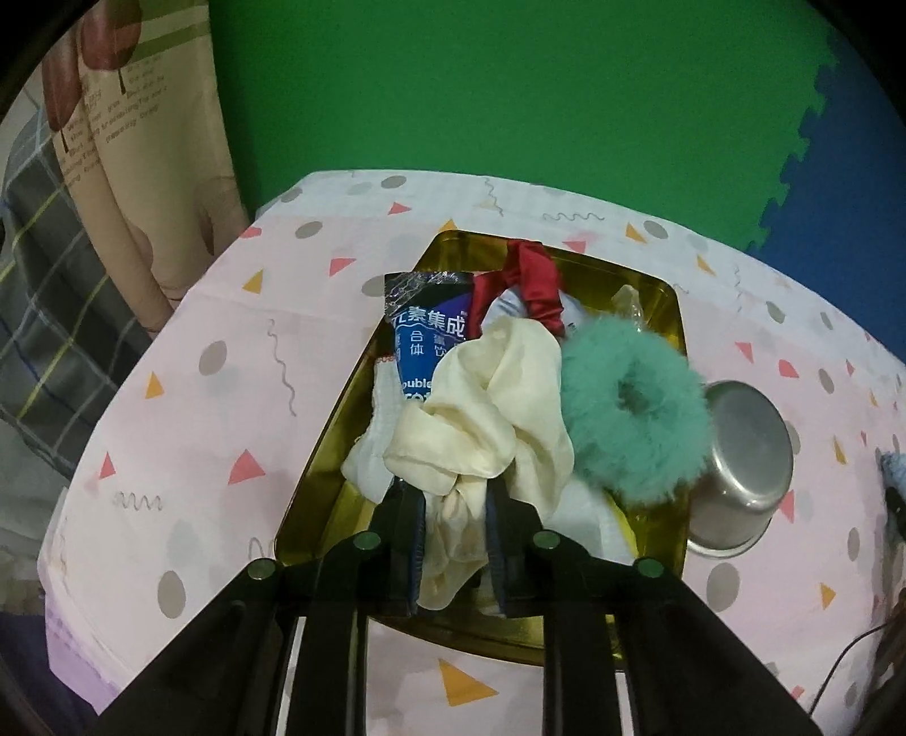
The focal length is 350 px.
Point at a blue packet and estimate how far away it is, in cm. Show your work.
Position in the image: (426, 305)
Edge pixels: (394, 335), (465, 335)
Apparent size = 465 - 394 = 71 px
Actual size ≈ 3.5 cm
Distance from the camera = focal length * actual size / apparent size = 350 * 3.5 / 71 = 17.3 cm
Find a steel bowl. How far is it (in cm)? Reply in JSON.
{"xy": [743, 484], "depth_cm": 13.9}
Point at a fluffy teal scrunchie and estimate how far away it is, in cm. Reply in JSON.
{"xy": [637, 418], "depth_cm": 12.2}
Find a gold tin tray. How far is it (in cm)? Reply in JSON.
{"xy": [328, 509], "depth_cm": 17.4}
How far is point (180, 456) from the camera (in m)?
0.19
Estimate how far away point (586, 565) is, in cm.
7.1
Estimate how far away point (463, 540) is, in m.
0.10
